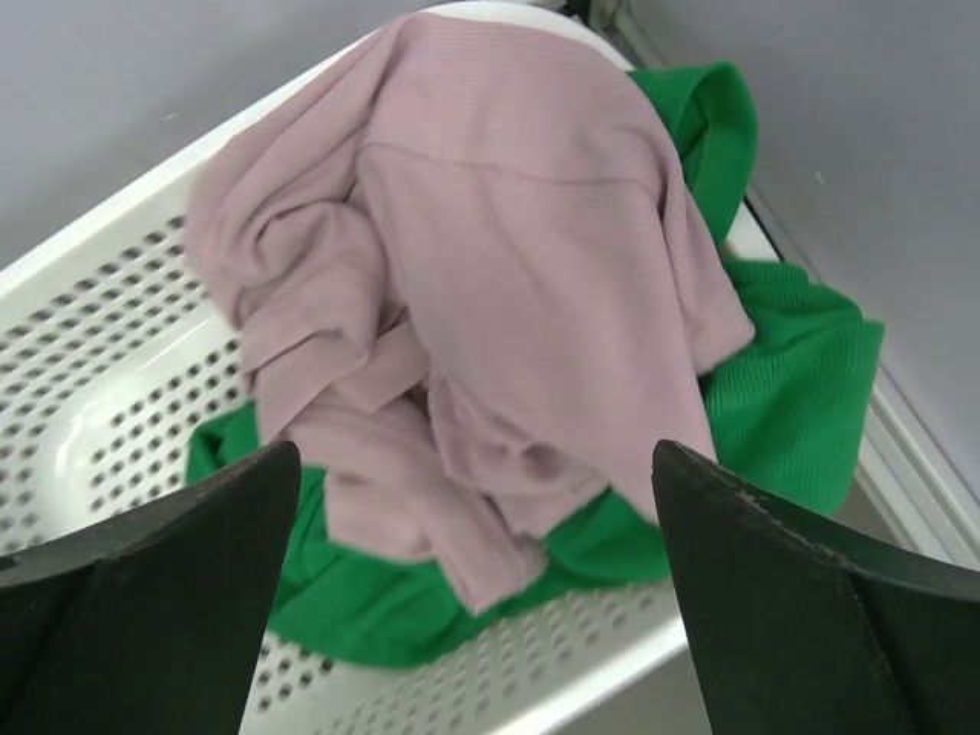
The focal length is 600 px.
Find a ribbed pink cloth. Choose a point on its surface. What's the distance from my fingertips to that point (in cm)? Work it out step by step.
Where the fingertips would meet: at (474, 454), depth ~ 14.9 cm
Ribbed pink cloth: at (454, 248), depth ~ 20.7 cm
Ahead = object depth - fingertip depth = 20.7 - 14.9 = 5.8 cm
Right of the fingertips ~ -0.9 cm
Down from the fingertips ~ -6.3 cm
Straight-line distance = sqrt(ahead**2 + right**2 + down**2) = sqrt(5.8**2 + (-0.9)**2 + (-6.3)**2) = 8.6 cm
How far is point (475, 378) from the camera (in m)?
0.209
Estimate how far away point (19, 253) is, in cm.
30.7
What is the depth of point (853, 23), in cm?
20.6
